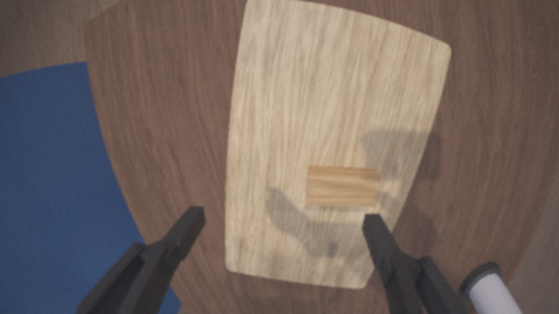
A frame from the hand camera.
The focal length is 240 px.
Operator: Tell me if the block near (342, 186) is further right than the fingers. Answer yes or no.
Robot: yes
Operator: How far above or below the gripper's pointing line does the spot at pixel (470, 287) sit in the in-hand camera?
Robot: down by 0.223 metres
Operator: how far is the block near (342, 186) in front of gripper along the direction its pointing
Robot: 0.100 metres
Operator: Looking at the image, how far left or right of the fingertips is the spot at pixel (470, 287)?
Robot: right by 0.312 metres
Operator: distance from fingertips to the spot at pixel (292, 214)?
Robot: 0.144 metres
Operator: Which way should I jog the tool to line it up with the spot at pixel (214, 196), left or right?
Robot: left
